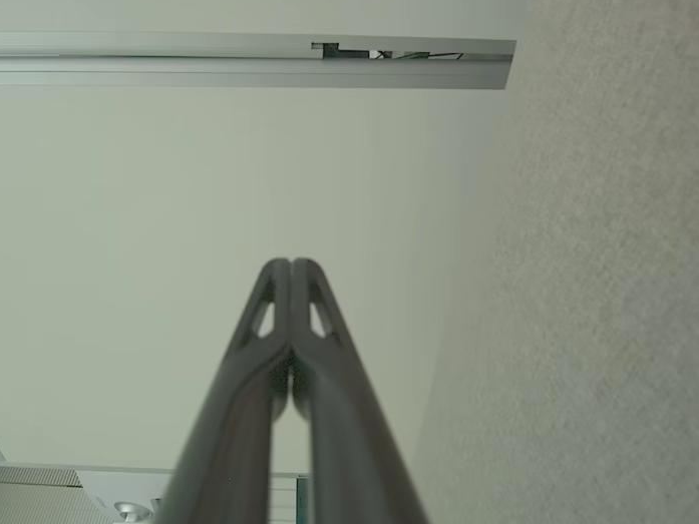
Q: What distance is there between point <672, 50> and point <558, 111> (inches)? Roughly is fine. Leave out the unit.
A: 3
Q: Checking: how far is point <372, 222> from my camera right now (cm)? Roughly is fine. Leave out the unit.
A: 79
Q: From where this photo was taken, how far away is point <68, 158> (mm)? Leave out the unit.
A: 681
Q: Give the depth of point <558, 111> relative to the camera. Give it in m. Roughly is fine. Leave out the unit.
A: 0.27
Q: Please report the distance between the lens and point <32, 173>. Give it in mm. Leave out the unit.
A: 690
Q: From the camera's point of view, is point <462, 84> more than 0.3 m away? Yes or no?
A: yes
